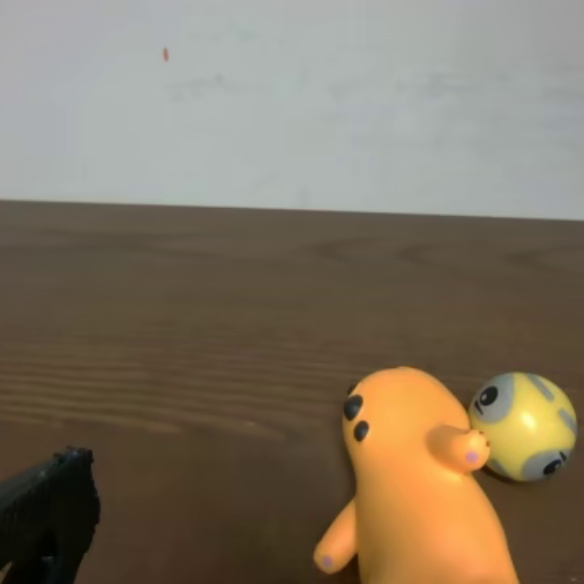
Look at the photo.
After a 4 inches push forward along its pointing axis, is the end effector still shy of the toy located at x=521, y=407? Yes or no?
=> Yes
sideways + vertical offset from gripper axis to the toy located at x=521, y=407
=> Move 9.8 centimeters right and 10.6 centimeters down.
